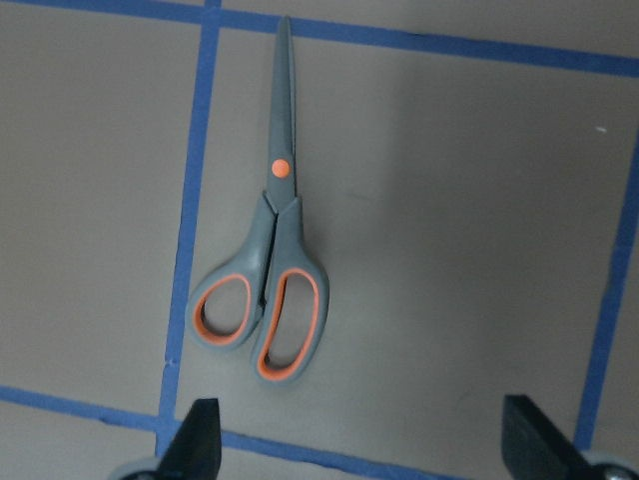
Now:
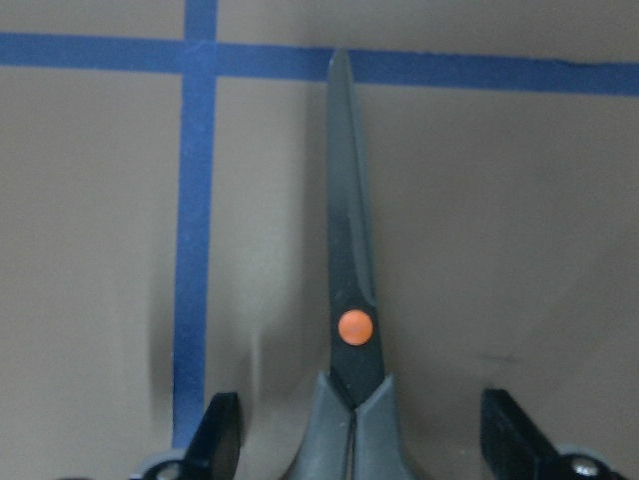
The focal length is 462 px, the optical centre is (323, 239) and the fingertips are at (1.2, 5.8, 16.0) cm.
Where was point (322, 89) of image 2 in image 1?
[275, 37]
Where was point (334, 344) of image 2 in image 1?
[269, 176]
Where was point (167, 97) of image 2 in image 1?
[192, 36]
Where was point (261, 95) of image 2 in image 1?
[242, 39]
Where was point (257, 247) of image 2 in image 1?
[233, 124]
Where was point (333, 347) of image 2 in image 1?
[268, 178]
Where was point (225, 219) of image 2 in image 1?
[218, 106]
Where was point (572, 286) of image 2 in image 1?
[401, 157]
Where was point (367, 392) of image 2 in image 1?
[284, 203]
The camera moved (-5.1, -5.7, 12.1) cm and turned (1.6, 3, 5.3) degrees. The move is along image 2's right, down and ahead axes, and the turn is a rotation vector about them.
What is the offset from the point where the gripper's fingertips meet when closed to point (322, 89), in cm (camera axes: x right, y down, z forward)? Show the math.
Match in image 1: (275, 37)
Lens distortion: small
Corrected for the turn = (275, 37) rotated by (-1.6, -3, -5.3) degrees = (233, 57)
Shift in x = 233 - 322 = -89 px
Pixels from centre = 233 - 323 = -90 px
Depth = (focal length × move right - pixels from centre × move ahead) / shift = (462 × (-5.1) - (-90) × 12.1) / (-89) = (-2356.2 - (-1089)) / (-89) = -1267.2 / (-89) = 14.2 cm
Right of the camera = (x - centre x) × depth / focal length = (322 - 323) × 14.2 / 462 = 0.0 cm
Down from the camera = (y - centre y) × depth / focal length = (89 - 239) × 14.2 / 462 = -4.6 cm
From the fingertips = (right, down, depth) - fingertips = (0.0, -4.6, 14.2) - (1.2, 5.8, 16.0) = (-1.2, -10.4, -1.8) cm
Would closing now pinch that exact spot? no
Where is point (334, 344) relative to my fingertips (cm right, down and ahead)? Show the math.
Match in image 1: (269, 176)
Lens distortion: small
Corrected for the turn = (269, 176) rotated by (-1.6, -3, -5.3) degrees = (240, 195)
Shift in y = 195 - 344 = -149 px
Pixels from centre = 195 - 239 = -44 px
Depth = (focal length × move down - pixels from centre × move ahead) / shift = (462 × (-5.7) - (-44) × 12.1) / (-149) = (-2633.4 - (-532.4)) / (-149) = -2101 / (-149) = 14.1 cm
Right of the camera = (x - centre x) × depth / focal length = (334 - 323) × 14.1 / 462 = 0.3 cm
Down from the camera = (y - centre y) × depth / focal length = (344 - 239) × 14.1 / 462 = 3.2 cm
From the fingertips = (right, down, depth) - fingertips = (0.3, 3.2, 14.1) - (1.2, 5.8, 16.0) = (-0.9, -2.6, -1.9) cm
Would closing now pinch that exact spot? no
